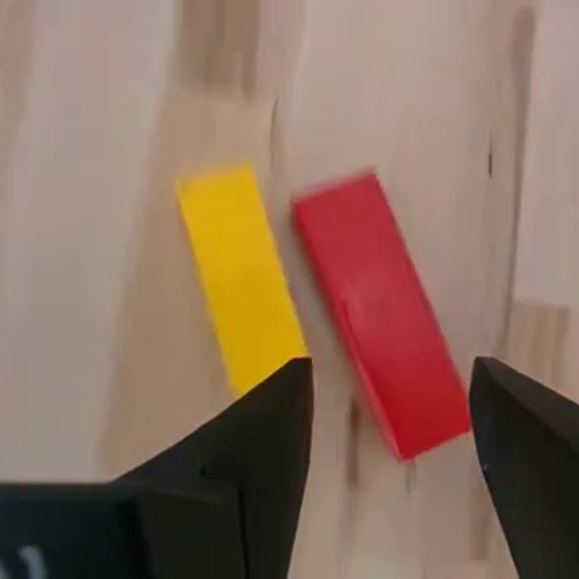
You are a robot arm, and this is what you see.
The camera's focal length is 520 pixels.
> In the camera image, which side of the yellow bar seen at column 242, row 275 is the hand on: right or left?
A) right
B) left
A
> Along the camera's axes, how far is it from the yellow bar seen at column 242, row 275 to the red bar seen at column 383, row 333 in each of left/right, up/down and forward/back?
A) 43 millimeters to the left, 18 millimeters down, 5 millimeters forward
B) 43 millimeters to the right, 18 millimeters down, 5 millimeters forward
B
